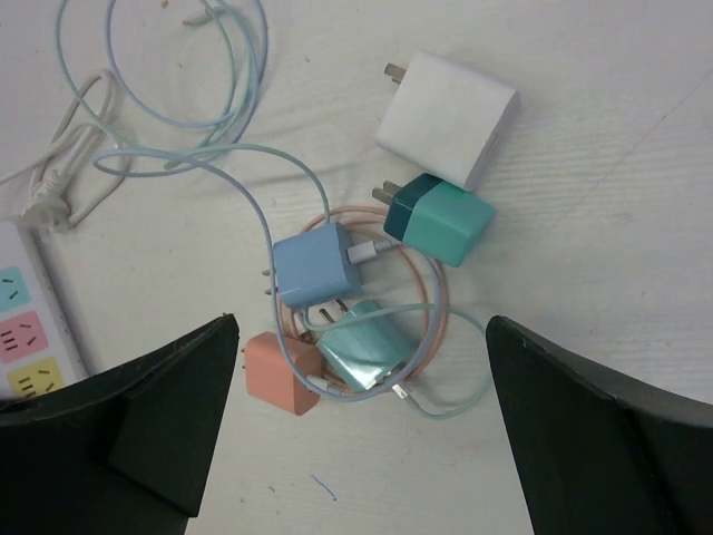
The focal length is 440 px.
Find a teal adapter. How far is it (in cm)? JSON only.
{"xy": [437, 217], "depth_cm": 21.5}
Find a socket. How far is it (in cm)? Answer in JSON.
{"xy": [23, 337], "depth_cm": 36.6}
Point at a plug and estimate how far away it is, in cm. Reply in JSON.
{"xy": [449, 114], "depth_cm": 21.5}
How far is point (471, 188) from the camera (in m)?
0.223
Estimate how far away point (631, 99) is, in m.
0.212
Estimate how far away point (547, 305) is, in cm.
23.5
